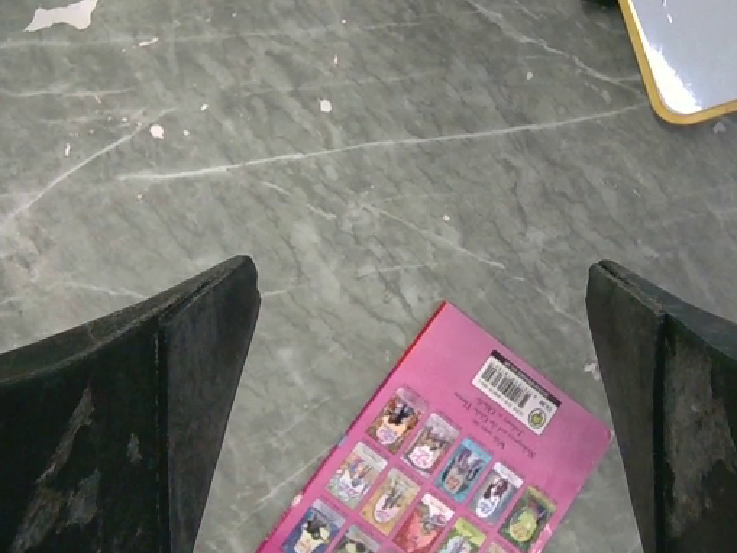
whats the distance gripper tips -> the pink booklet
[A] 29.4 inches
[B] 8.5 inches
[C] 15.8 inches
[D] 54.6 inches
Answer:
B
